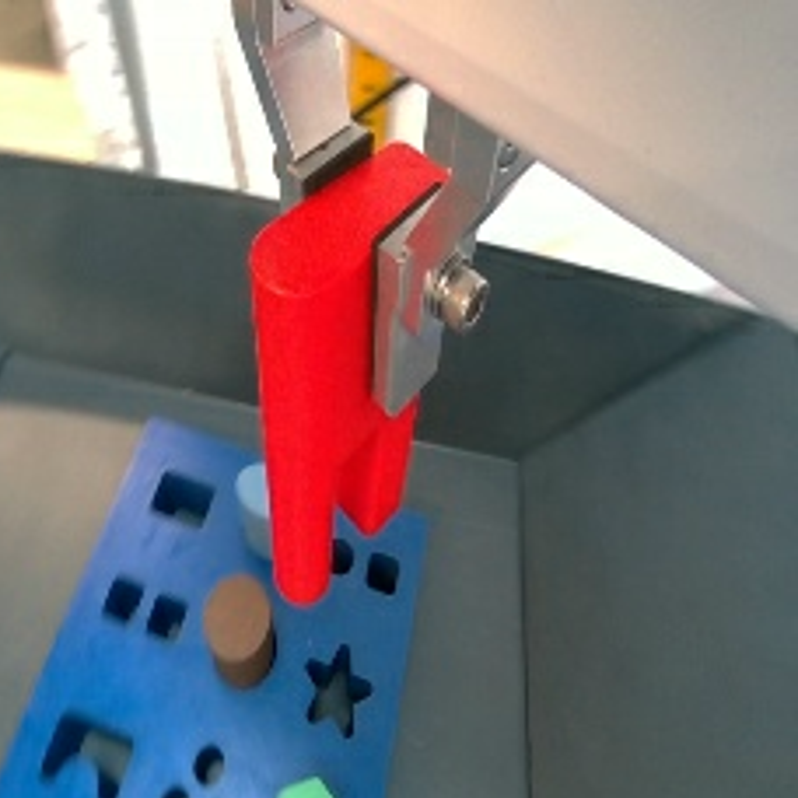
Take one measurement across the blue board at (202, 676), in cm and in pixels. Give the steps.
Actual size ≈ 22.7 cm
Endpoints: (64, 624), (391, 748)
Apparent size = √((391 − 64)² + (748 − 624)²) = 350 px
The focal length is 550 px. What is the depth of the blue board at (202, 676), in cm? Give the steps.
Depth = focal length × actual size ÷ apparent size = 550 × 22.7 ÷ 350 = 35.7 cm
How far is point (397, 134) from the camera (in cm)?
41.8
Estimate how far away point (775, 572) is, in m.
0.326
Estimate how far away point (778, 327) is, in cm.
37.4
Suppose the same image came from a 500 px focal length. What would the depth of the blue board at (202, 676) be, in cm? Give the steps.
Depth = focal length × actual size ÷ apparent size = 500 × 22.7 ÷ 350 = 32.4 cm
